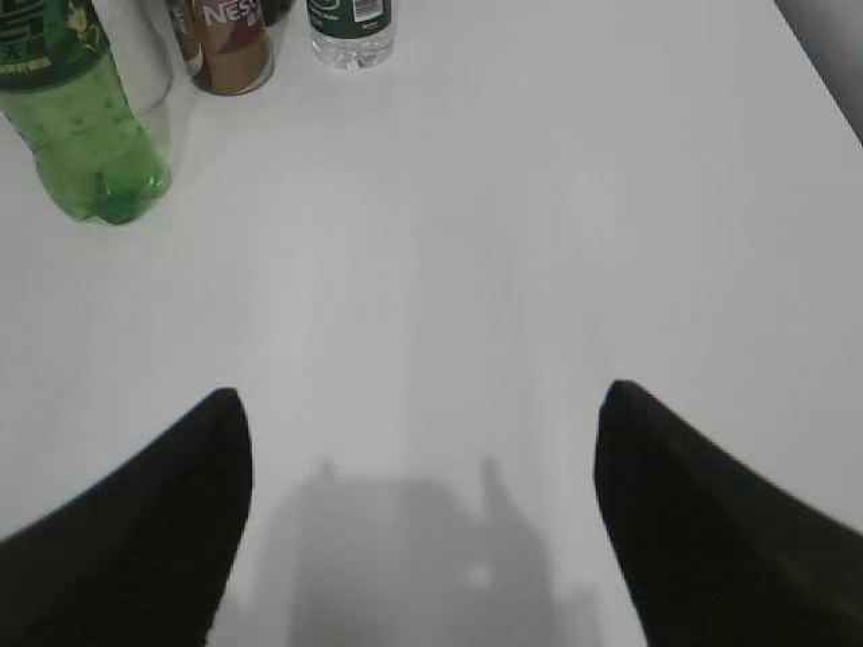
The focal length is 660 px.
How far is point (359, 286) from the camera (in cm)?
34.0
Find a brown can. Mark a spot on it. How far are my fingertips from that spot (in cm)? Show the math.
Where the fingertips would meet: at (428, 437), depth ≈ 12.1 cm
Brown can: at (231, 41), depth ≈ 39.2 cm
Ahead = object depth − fingertip depth = 39.2 − 12.1 = 27.1 cm
Right of the fingertips ≈ -11.8 cm
Down from the fingertips ≈ -17.7 cm
Straight-line distance = √(ahead² + right² + down²) = √(27.1² + (-11.8)² + (-17.7)²) = 34.5 cm
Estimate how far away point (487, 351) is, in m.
0.320
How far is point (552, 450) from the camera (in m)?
0.293
